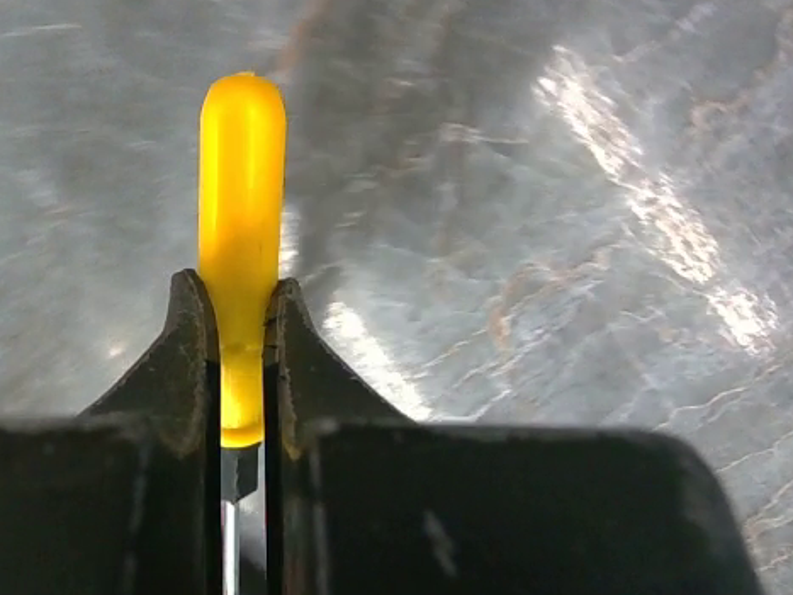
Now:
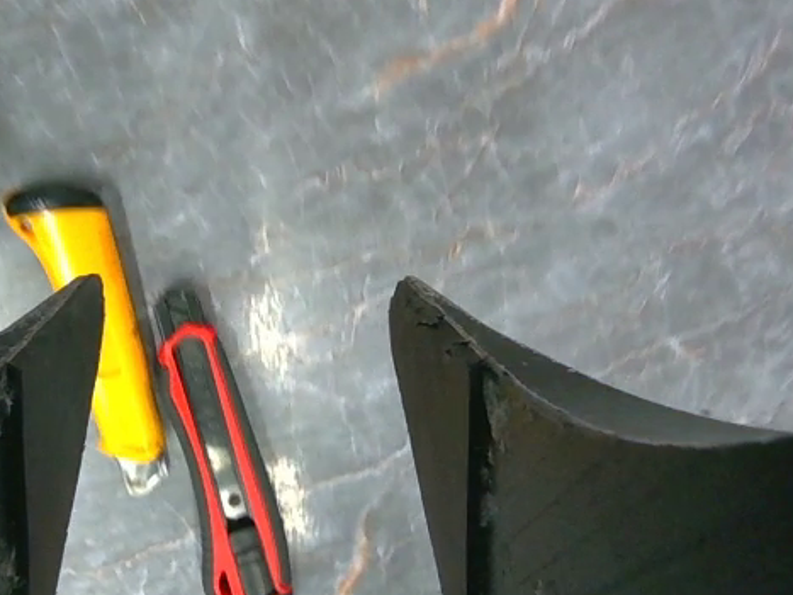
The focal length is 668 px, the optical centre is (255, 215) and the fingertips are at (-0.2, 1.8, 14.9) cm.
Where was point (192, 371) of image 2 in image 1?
out of view
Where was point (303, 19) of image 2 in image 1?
[84, 123]
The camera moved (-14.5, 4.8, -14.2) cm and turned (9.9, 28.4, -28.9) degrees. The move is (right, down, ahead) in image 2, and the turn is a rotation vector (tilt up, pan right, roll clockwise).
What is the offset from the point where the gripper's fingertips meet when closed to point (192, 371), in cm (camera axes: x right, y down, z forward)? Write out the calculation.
Same point in image 1: out of view, so can't triangulate
Depth by eye: about 28.7 cm
Right of the camera = (x - centre x) * depth / focal length = (192 - 255) * 28.7 / 668 = -2.7 cm
Down from the camera = (y - centre y) * depth / focal length = (371 - 215) * 28.7 / 668 = 6.7 cm
From the fingertips = (right, down, depth) - fingertips = (-2.7, 6.7, 28.7) - (-0.2, 1.8, 14.9) = (-2.5, 4.9, 13.8) cm
Would the fingertips close on that exact spot? no
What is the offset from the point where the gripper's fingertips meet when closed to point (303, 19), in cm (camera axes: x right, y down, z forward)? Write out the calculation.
Same point in image 1: (84, 123)
Lens distortion: small
Corrected for the turn = (84, 123) rotated by (-9.9, -28.4, 28.9) degrees = (-272, 41)
Disparity in x = -272 - 303 = -575 px
Pixels from centre = -272 - 255 = -527 px
Depth = (focal length * move right - pixels from centre * move ahead) / disparity = (668 * (-14.5) - (-527) * (-14.2)) / (-575) = (-9686 - 7483.4) / (-575) = -17169.4 / (-575) = 29.9 cm
Right of the camera = (x - centre x) * depth / focal length = (303 - 255) * 29.9 / 668 = 2.1 cm
Down from the camera = (y - centre y) * depth / focal length = (19 - 215) * 29.9 / 668 = -8.8 cm
From the fingertips = (right, down, depth) - fingertips = (2.1, -8.8, 29.9) - (-0.2, 1.8, 14.9) = (2.3, -10.6, 15.0) cm
Would the fingertips close on that exact spot? no
